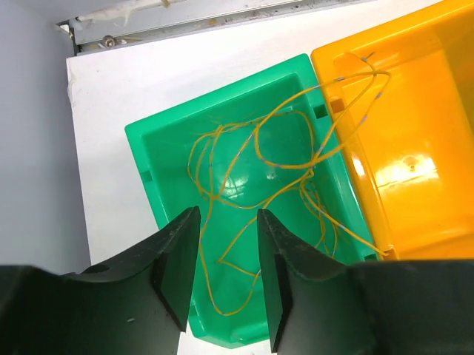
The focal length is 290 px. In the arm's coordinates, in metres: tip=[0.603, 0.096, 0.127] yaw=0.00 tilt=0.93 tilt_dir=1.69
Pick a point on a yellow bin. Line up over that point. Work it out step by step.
Yellow bin: at (410, 155)
Where the gripper would land: (250, 203)
Gap right in the image ≈ 0.125 m
Gap up in the image ≈ 0.036 m
Image right, in the arm's axes = (cos(yaw), sin(yaw)) = (cos(0.00), sin(0.00)) = (1.000, 0.000)
Image up, in the arm's axes = (-sin(yaw), cos(yaw)) = (0.000, 1.000)
Move = gap right * image right + gap up * image up = 0.125 * (1.000, 0.000) + 0.036 * (0.000, 1.000) = (0.125, 0.036) m
Goal = tip + move = (0.603, 0.096) + (0.125, 0.036) = (0.728, 0.132) m
Distance to move = sqrt(0.125^2 + 0.036^2) = 0.130 m
Lined up already (within 0.02 m)? 0.130 >= 0.02, so no
